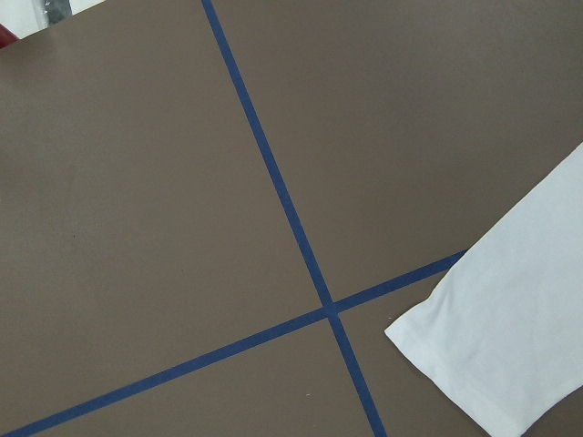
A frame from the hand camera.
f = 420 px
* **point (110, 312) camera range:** 40.3 cm.
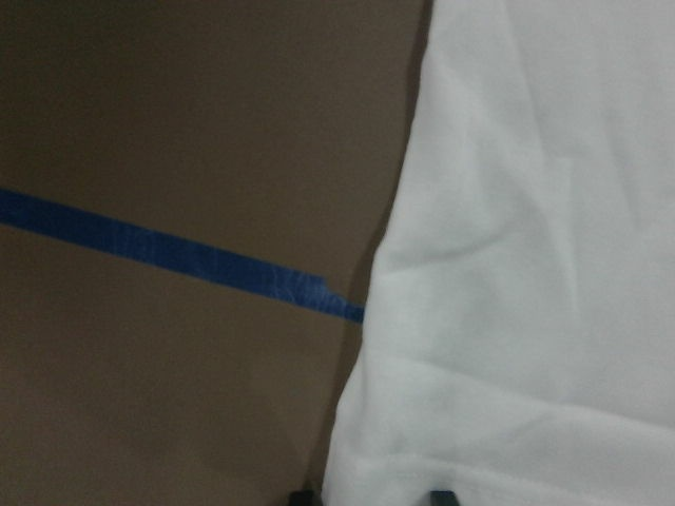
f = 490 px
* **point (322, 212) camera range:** 14.1 cm.
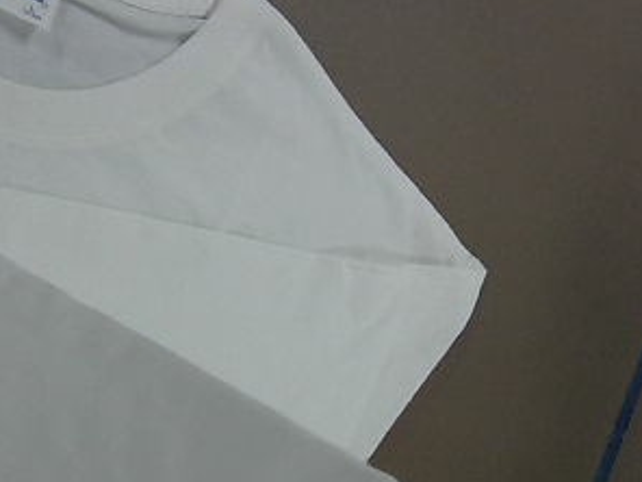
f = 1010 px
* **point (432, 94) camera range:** 54.6 cm.
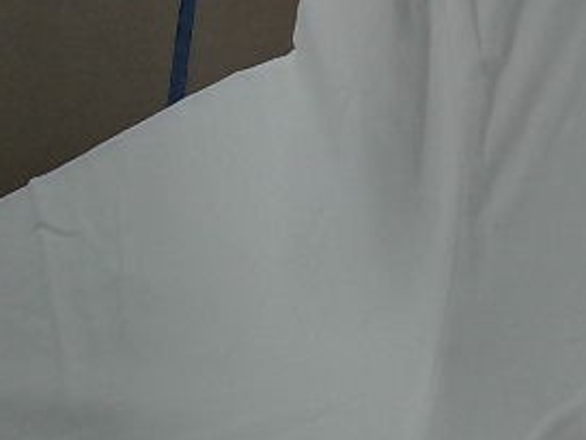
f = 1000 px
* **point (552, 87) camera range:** 37.4 cm.
